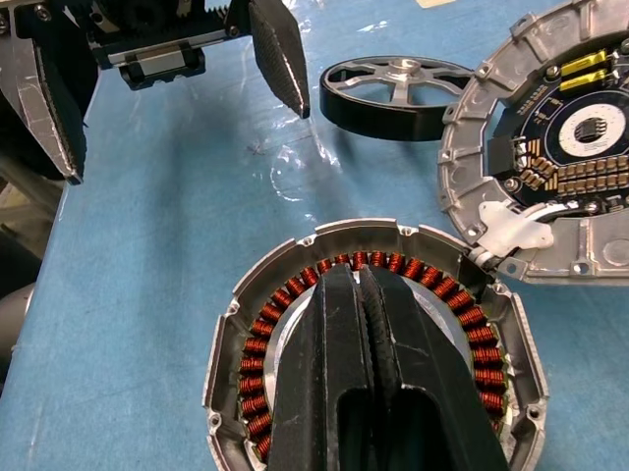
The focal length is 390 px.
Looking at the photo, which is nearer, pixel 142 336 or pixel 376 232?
pixel 376 232

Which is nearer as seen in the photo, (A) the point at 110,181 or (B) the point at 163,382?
(B) the point at 163,382

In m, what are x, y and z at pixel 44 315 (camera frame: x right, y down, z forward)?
(-0.128, 0.037, 0.190)

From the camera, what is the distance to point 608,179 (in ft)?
0.337

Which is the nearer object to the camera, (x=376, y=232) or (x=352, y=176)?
(x=376, y=232)

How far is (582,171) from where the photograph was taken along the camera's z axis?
0.108 meters

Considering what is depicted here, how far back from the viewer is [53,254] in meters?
0.216

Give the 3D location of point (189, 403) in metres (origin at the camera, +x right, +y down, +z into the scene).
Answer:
(-0.043, 0.061, 0.144)

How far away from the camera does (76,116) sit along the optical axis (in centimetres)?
14.1

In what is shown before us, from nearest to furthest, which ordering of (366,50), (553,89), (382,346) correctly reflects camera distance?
(382,346) < (553,89) < (366,50)

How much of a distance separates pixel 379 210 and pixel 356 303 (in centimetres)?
10.6

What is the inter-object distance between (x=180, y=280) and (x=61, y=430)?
0.073 m

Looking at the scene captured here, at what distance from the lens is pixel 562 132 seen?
4.57 inches

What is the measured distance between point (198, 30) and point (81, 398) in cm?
16.3

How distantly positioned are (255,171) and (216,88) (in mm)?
100

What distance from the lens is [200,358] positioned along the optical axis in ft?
0.506

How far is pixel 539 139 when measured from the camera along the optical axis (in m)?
0.121

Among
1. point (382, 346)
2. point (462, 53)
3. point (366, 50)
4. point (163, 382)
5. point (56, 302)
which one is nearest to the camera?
point (382, 346)

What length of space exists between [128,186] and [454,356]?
0.219 meters

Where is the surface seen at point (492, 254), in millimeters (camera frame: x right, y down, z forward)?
(56, 5, 116)

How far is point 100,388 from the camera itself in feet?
0.518

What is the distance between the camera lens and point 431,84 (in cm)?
18.6

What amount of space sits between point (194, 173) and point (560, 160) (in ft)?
0.591
